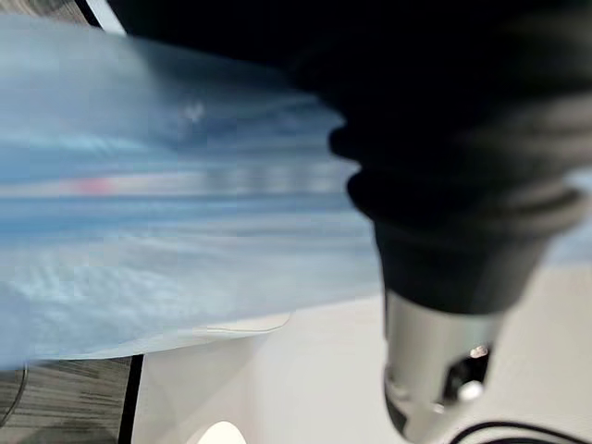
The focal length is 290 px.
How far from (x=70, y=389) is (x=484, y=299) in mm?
1040

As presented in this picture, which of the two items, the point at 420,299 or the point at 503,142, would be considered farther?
the point at 420,299

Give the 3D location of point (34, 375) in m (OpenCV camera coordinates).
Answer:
(-0.636, 0.325, 0.685)

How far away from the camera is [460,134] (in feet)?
0.23

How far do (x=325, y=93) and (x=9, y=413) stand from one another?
925 mm

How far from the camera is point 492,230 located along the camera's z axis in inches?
3.12

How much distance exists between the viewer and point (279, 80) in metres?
0.10

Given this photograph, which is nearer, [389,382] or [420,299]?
[420,299]

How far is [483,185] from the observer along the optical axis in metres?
0.07

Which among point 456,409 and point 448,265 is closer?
point 448,265

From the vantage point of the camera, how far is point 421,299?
0.10m

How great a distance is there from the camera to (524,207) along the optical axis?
0.08 metres

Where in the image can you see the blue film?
(166, 231)

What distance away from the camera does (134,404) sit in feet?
3.14

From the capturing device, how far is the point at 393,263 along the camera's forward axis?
0.320ft

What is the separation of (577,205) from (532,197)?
0.02m

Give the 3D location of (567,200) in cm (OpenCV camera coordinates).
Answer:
(7.4, -1.1, 8.1)
